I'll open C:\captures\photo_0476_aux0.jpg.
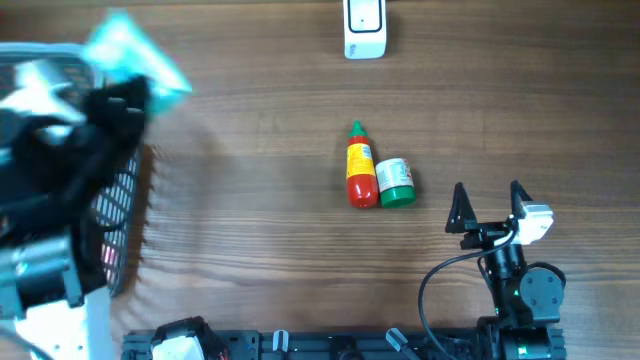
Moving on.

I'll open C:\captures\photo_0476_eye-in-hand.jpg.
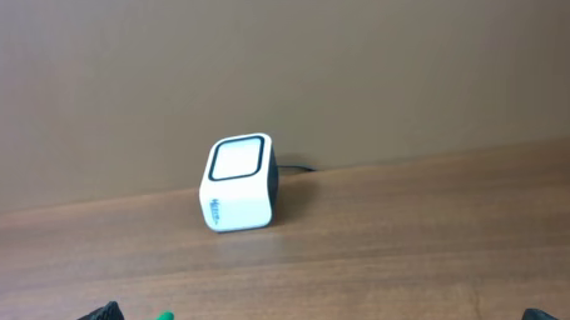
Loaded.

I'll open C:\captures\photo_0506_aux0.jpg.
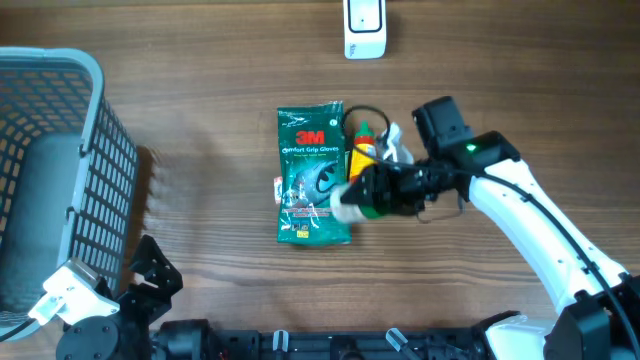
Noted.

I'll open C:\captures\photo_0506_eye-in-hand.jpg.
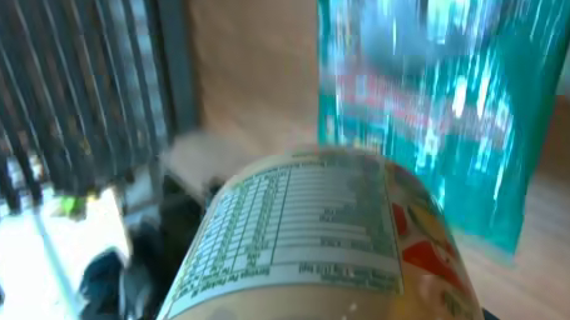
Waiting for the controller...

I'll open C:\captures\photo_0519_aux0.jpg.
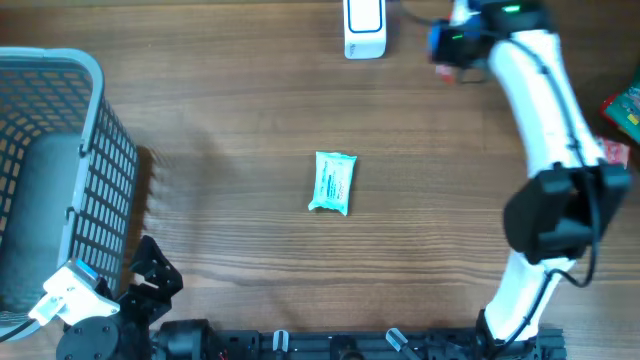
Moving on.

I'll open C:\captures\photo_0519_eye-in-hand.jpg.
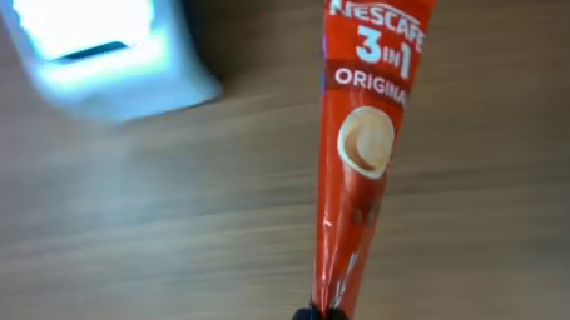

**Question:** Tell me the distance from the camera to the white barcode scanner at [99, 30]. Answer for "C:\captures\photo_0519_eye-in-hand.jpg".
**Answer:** 23.6 cm

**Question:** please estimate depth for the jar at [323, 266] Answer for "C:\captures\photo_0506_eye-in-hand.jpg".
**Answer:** 6.5 cm

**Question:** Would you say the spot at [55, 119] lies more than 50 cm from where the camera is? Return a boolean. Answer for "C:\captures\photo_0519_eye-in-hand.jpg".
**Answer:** false

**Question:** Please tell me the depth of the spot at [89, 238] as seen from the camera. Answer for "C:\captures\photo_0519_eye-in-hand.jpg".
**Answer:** 30.9 cm

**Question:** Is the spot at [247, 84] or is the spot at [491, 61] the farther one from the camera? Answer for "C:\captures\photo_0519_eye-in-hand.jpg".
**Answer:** the spot at [247, 84]

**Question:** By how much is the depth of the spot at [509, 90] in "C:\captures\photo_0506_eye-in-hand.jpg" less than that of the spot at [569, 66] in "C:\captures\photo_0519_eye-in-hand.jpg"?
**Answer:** 8.7 cm

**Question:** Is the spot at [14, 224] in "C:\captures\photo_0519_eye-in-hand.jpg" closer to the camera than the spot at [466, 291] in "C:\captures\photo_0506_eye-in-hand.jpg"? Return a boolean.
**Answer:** false

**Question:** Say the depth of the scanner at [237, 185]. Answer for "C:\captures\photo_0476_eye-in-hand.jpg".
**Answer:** 51.1 cm

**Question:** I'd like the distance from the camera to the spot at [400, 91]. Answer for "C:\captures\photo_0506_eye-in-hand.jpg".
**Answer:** 19.1 cm

